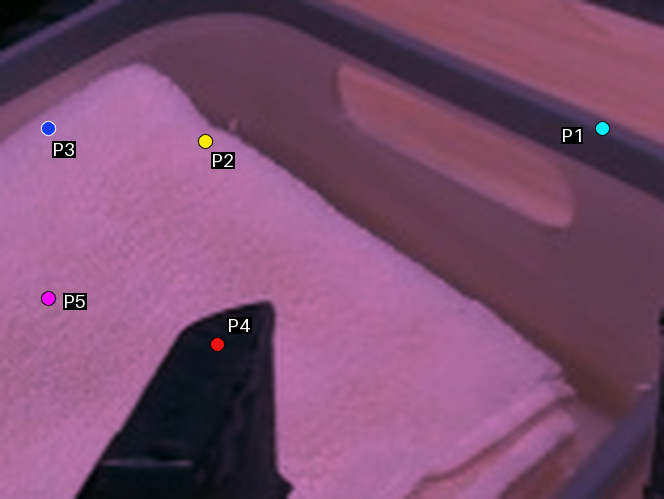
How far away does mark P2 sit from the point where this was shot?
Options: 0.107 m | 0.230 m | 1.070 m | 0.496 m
0.230 m
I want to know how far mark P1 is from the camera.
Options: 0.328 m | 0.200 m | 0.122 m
0.200 m
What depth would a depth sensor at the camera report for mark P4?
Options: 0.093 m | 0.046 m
0.093 m
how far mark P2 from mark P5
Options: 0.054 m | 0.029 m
0.054 m
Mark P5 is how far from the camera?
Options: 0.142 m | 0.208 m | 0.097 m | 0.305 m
0.208 m
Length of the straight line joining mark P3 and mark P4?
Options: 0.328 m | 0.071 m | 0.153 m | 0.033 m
0.153 m
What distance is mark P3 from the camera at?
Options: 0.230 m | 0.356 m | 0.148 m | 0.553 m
0.230 m
